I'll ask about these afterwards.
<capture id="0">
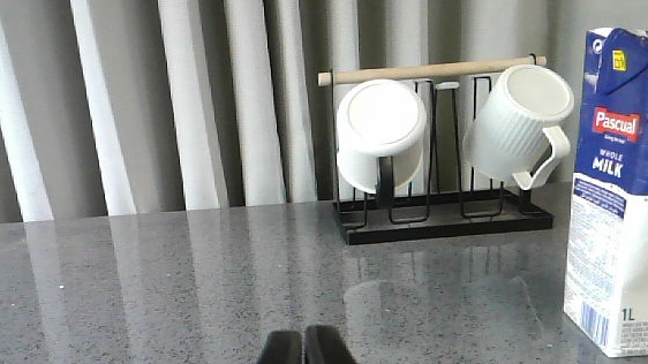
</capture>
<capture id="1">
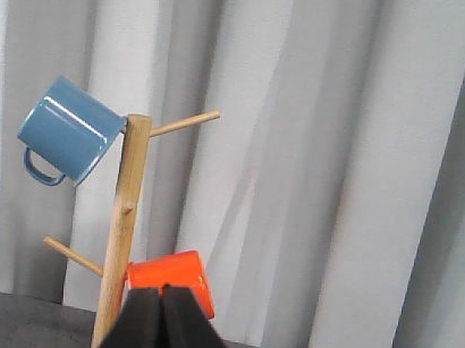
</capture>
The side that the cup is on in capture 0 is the right.
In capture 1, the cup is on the left.
